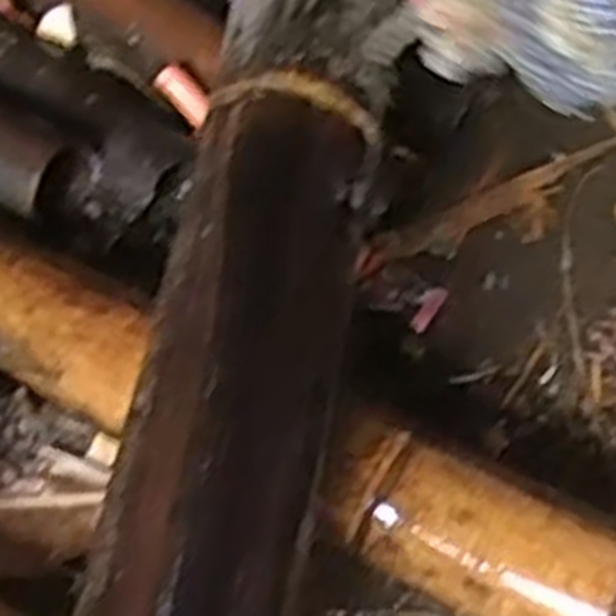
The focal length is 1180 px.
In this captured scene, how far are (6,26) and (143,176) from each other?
0.491 ft

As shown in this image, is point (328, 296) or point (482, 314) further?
point (482, 314)

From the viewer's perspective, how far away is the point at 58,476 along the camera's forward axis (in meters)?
0.658

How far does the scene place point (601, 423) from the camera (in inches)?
26.58

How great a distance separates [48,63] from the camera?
2.584 ft

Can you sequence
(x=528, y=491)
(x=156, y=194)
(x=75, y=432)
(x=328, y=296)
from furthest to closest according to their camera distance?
(x=156, y=194) → (x=75, y=432) → (x=528, y=491) → (x=328, y=296)

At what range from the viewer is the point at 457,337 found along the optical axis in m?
0.712

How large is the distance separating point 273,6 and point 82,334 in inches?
7.94

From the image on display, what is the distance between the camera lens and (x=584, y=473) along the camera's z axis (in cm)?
66.7

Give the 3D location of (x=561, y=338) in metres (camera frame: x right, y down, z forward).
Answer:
(0.154, 0.018, 0.708)

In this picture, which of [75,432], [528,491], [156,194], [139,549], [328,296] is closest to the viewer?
[139,549]

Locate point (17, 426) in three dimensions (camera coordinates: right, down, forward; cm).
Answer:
(-15.8, 6.4, 66.3)

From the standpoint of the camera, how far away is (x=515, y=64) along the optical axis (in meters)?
0.519

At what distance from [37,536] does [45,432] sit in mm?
61

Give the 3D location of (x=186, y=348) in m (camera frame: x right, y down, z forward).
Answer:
(-0.051, 0.017, 0.508)

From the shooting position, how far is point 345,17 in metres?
0.585

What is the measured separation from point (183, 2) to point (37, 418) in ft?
0.987

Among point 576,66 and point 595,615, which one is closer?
point 576,66

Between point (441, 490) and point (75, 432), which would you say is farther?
point (75, 432)

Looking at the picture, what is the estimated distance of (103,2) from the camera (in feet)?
2.597

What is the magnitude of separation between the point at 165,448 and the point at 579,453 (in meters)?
0.281

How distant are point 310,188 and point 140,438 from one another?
0.462ft

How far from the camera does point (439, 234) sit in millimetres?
737
